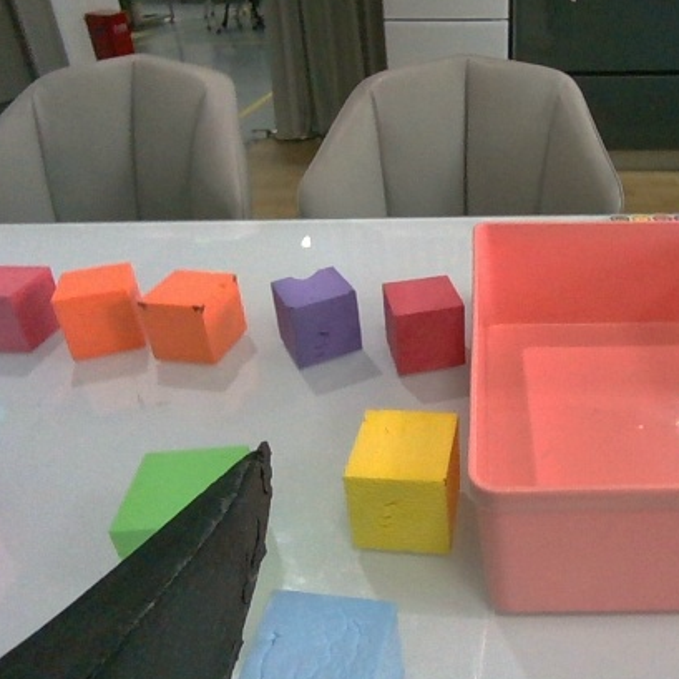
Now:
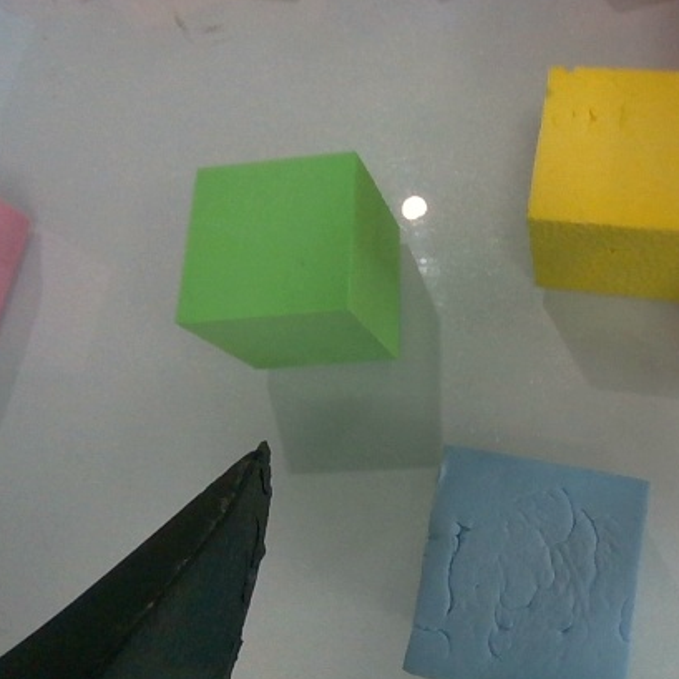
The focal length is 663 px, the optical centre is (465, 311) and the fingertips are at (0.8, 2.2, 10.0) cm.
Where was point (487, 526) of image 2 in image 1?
[291, 634]
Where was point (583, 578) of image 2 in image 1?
[348, 658]
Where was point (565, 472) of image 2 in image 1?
[345, 600]
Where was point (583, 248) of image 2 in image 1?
[377, 502]
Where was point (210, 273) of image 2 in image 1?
[140, 504]
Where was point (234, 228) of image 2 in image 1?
[163, 481]
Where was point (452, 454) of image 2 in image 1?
[277, 595]
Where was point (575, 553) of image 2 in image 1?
[345, 645]
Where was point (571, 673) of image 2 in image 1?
out of view
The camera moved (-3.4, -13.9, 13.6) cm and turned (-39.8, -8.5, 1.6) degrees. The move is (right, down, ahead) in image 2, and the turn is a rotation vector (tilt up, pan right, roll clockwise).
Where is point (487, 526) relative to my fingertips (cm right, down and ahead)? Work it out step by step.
In image 1: (291, 634)
Lens distortion: small
Corrected for the turn = (291, 634) rotated by (39.8, 8.5, -1.6) degrees = (407, 148)
Parallax in y = 148 − 526 = -378 px
Pixels from centre = 148 − 311 = -163 px
Depth = (focal length × move down − pixels from centre × move ahead) / parallax = (663 × (-13.9) − (-163) × 13.6) / (-378) = (-9215.7 − (-2216.8)) / (-378) = -6998.9 / (-378) = 18.5 cm
Right of the camera = (x − centre x) × depth / focal length = (487 − 465) × 18.5 / 663 = 0.6 cm
Down from the camera = (y − centre y) × depth / focal length = (526 − 311) × 18.5 / 663 = 6.0 cm
Offset = (right, down, depth) − fingertips = (0.6, 6.0, 18.5) − (0.8, 2.2, 10.0) = (-0.2, 3.8, 8.5) cm
If I closed now, would that point be between the fingertips? no
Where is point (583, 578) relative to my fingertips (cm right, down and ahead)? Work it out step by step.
In image 1: (348, 658)
Lens distortion: small
Corrected for the turn = (348, 658) rotated by (39.8, 8.5, -1.6) degrees = (460, 168)
Parallax in y = 168 − 578 = -410 px
Pixels from centre = 168 − 311 = -143 px
Depth = (focal length × move down − pixels from centre × move ahead) / parallax = (663 × (-13.9) − (-143) × 13.6) / (-410) = (-9215.7 − (-1944.8)) / (-410) = -7270.9 / (-410) = 17.7 cm
Right of the camera = (x − centre x) × depth / focal length = (583 − 465) × 17.7 / 663 = 3.2 cm
Down from the camera = (y − centre y) × depth / focal length = (578 − 311) × 17.7 / 663 = 7.1 cm
Offset = (right, down, depth) − fingertips = (3.2, 7.1, 17.7) − (0.8, 2.2, 10.0) = (2.4, 4.9, 7.7) cm
If I closed now, would that point be between the fingertips? no
